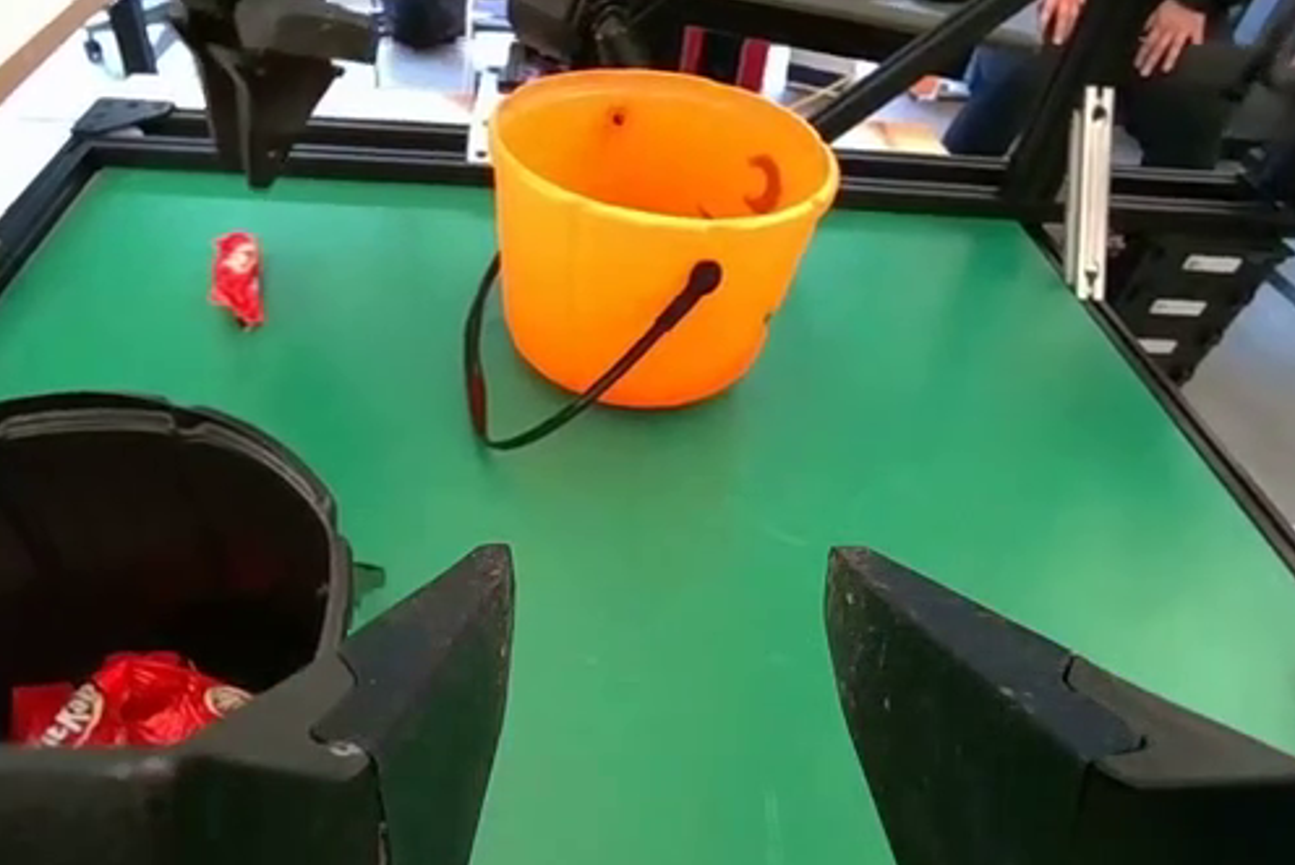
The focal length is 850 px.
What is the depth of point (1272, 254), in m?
0.691
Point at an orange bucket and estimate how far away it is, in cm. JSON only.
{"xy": [651, 223], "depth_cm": 36.4}
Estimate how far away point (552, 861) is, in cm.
30.3
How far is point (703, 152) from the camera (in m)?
0.506
